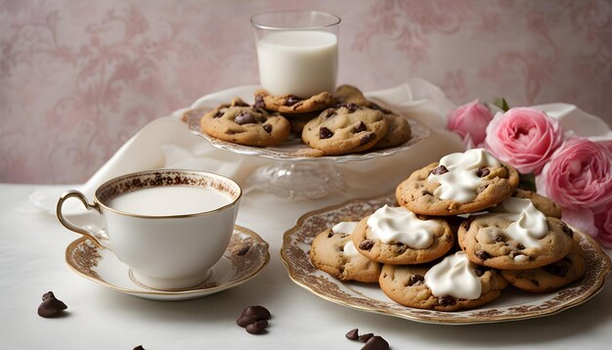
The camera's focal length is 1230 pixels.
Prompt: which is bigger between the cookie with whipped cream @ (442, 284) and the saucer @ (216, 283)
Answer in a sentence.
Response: Of the two objects, the cookie with whipped cream @ (442, 284) and the saucer @ (216, 283), the larger is the saucer.

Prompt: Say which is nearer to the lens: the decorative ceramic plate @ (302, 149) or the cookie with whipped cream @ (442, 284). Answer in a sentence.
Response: Of the decorative ceramic plate @ (302, 149) and the cookie with whipped cream @ (442, 284), the lower depth value goes to the cookie with whipped cream.

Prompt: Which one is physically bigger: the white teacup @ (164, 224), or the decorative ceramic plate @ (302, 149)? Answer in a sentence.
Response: When the white teacup @ (164, 224) is compared to the decorative ceramic plate @ (302, 149), the one with the greater longest dimension is the decorative ceramic plate.

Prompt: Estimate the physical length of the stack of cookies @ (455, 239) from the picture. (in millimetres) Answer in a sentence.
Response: The length of the stack of cookies @ (455, 239) is about 184 mm.

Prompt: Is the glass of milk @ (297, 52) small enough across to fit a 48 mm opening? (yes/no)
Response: No.

